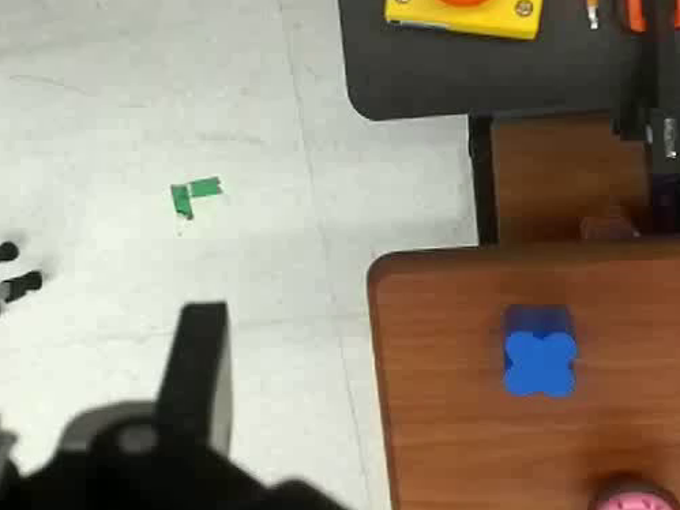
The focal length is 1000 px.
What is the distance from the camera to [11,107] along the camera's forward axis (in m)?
1.411

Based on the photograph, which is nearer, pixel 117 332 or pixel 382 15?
pixel 382 15

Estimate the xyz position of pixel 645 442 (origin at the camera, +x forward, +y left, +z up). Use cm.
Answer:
(57.3, -17.3, -10.6)

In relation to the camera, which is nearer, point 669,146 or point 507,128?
point 669,146

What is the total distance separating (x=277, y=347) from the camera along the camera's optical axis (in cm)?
146.7

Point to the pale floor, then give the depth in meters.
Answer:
(108, 93), 1.382 meters

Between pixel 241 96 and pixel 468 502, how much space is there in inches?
33.81

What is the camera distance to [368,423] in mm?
1488

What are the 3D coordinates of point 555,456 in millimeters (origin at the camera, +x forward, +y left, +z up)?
(586, -125, -117)

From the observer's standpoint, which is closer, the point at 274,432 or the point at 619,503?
the point at 619,503

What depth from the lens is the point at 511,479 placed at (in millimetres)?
596

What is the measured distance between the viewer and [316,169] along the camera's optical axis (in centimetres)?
137.3

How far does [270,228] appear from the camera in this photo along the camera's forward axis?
1410 mm

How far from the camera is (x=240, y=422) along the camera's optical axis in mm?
1512

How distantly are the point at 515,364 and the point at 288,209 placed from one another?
0.890m

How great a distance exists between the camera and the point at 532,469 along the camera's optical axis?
1.940ft

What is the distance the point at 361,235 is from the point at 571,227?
307 mm

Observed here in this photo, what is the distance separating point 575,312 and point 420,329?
87 millimetres
